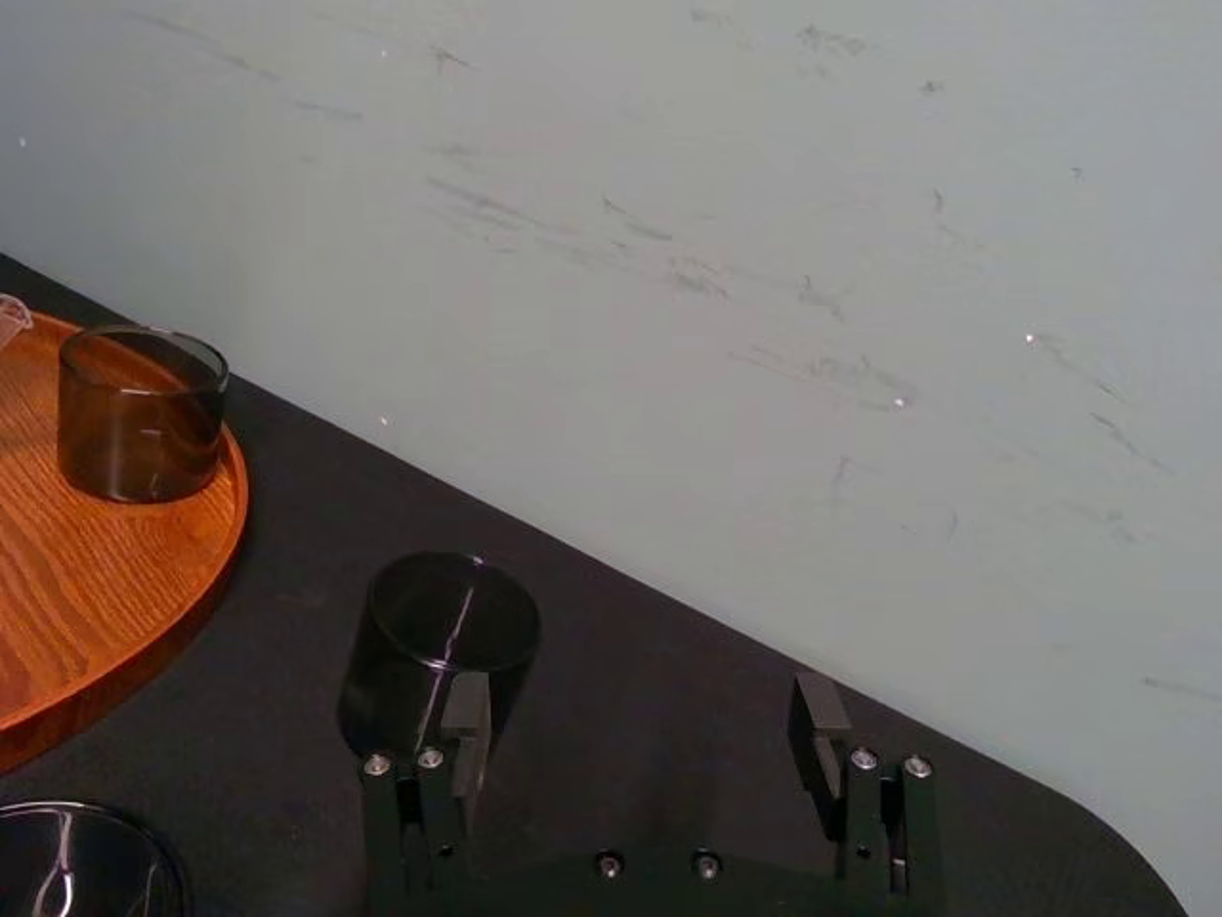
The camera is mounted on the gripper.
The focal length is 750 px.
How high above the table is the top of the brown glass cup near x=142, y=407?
2.5 inches.
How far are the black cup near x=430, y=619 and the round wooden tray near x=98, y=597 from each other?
5.0 inches.
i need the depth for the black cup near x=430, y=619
12.4 inches.
